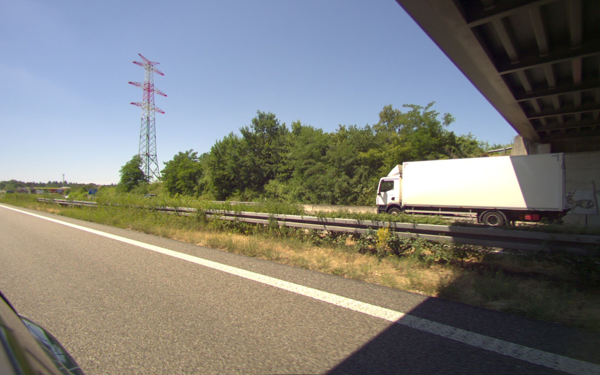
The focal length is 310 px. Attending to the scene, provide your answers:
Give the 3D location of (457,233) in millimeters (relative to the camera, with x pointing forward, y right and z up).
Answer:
(5652, 2941, -832)

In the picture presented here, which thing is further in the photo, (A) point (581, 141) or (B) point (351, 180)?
(B) point (351, 180)

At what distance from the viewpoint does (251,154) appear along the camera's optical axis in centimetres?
4435

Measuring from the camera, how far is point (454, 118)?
3243 centimetres

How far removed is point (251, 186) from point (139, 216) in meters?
31.6

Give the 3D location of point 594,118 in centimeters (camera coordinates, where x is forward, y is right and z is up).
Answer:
(1737, 1668, 367)

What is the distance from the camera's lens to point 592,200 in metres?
13.0

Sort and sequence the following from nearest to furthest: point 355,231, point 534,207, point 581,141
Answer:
1. point 355,231
2. point 534,207
3. point 581,141

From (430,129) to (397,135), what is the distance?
10.5ft

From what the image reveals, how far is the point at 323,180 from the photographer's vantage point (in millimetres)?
33895

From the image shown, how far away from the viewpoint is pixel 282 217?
8556 mm

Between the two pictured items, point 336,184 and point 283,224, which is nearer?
point 283,224

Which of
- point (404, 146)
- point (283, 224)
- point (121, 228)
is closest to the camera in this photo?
point (283, 224)

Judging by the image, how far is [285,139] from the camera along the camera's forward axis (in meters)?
43.6

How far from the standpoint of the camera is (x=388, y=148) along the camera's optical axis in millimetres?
31928

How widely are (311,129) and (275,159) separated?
25.2 feet

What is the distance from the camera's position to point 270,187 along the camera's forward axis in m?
42.2

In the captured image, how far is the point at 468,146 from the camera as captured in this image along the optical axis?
110ft

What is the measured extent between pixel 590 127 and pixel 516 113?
31.9 ft

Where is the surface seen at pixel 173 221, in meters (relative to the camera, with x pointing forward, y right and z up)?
(12.07, -4.73, -1.32)

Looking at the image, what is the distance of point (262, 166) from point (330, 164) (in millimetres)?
10750

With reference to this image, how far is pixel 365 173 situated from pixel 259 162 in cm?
1806

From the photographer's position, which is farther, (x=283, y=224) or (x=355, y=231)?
(x=283, y=224)
